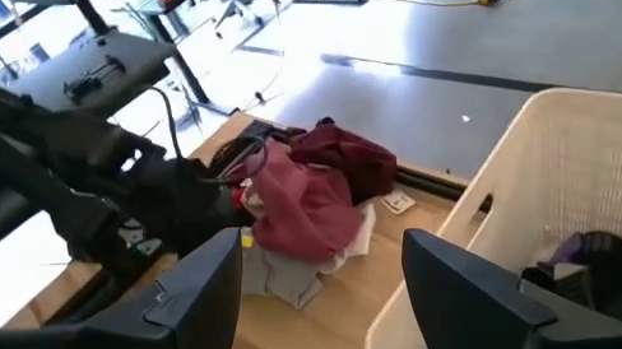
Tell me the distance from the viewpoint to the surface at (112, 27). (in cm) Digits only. 132.4
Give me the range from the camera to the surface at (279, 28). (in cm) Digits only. 337.7
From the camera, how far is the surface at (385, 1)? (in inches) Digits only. 119.8
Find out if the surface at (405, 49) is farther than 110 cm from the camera yes
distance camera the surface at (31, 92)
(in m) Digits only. 1.145
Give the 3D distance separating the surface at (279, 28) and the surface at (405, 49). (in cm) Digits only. 126.2
